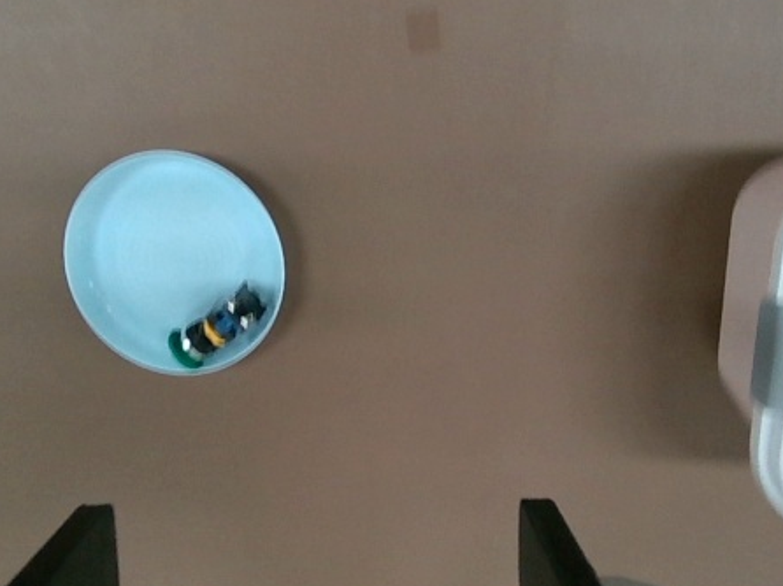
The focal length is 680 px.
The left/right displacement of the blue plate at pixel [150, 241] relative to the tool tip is 16.9 cm left.
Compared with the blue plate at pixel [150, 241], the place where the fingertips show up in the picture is lower.
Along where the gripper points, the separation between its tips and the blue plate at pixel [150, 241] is 40.4 cm.
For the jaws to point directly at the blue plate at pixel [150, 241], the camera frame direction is up.
